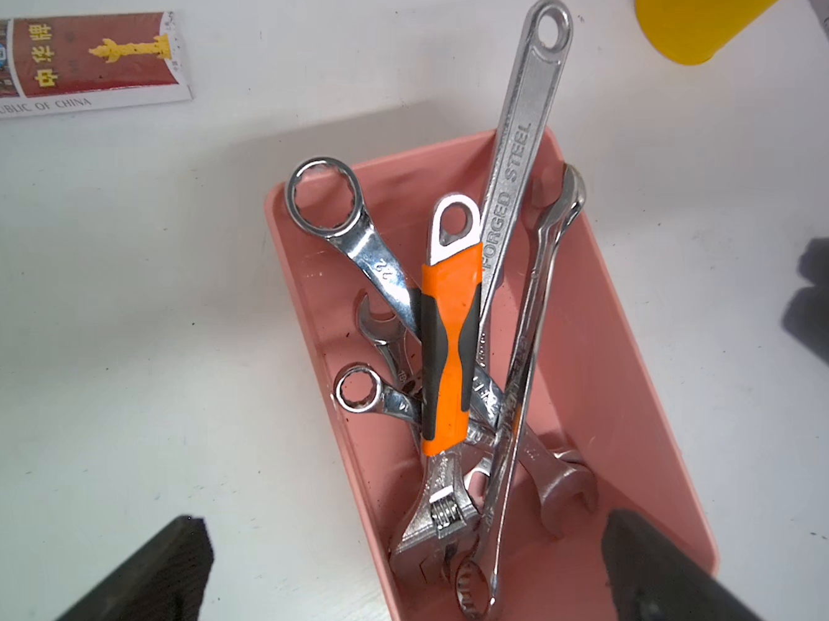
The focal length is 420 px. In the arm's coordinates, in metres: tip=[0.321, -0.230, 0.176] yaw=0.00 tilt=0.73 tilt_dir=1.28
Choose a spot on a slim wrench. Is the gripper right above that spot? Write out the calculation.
Slim wrench: at (476, 579)
Where the gripper would land: (359, 472)
Error right in the image ≈ 0.073 m
Error up in the image ≈ -0.062 m
Image right, in the arm's axes = (cos(yaw), sin(yaw)) = (cos(0.00), sin(0.00)) = (1.000, 0.000)
Image up, in the arm's axes = (-sin(yaw), cos(yaw)) = (0.000, 1.000)
Move = error right × image right + error up × image up = 0.073 × (1.000, 0.000) + (-0.062) × (0.000, 1.000) = (0.073, -0.062) m
Goal = tip + move = (0.321, -0.230) + (0.073, -0.062) = (0.394, -0.292) m
Length of the move = √(0.073² + (-0.062)²) = 0.096 m
Lined up (within 0.02 m)? 0.096 ≥ 0.02, so no
